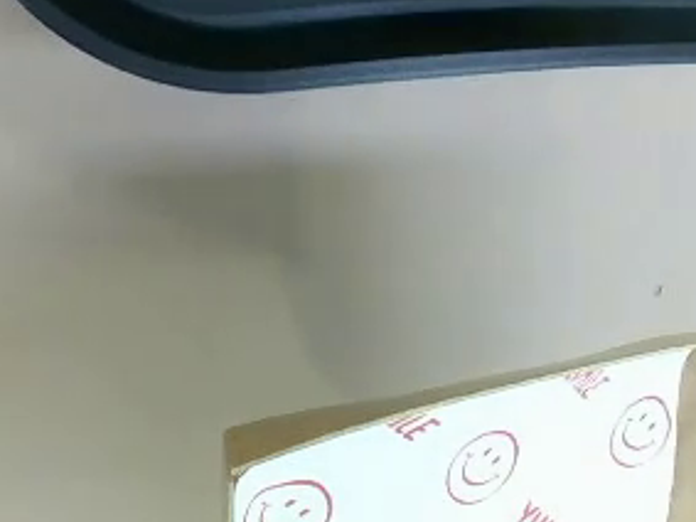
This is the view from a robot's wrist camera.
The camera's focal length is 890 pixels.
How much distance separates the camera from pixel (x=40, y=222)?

around 29.6 centimetres

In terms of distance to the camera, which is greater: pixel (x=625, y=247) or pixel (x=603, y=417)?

pixel (x=625, y=247)

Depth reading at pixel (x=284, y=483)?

around 15.4 centimetres

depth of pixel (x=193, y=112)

around 30.4 centimetres

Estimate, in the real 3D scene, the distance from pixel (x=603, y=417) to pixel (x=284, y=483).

around 7.4 centimetres

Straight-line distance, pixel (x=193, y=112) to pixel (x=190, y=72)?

around 3.5 centimetres

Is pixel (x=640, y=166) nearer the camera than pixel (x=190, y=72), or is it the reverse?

pixel (x=190, y=72)

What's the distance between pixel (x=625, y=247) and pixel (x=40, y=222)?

around 22.7 centimetres

